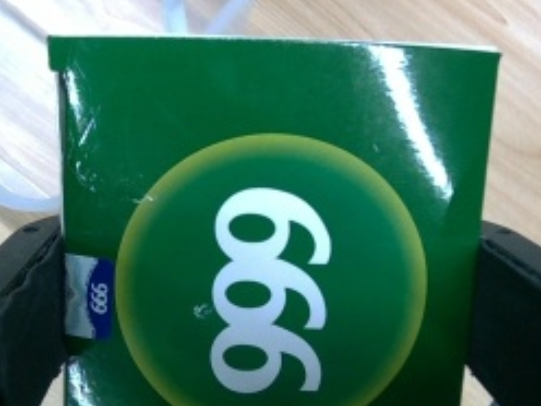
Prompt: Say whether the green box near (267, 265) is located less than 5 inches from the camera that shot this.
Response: Yes

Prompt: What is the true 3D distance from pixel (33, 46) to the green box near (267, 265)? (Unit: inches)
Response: Around 10.7 inches

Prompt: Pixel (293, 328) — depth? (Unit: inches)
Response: Around 3.4 inches

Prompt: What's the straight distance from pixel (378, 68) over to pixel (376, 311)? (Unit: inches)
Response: Around 1.7 inches

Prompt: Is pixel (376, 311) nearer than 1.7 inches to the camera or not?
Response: No

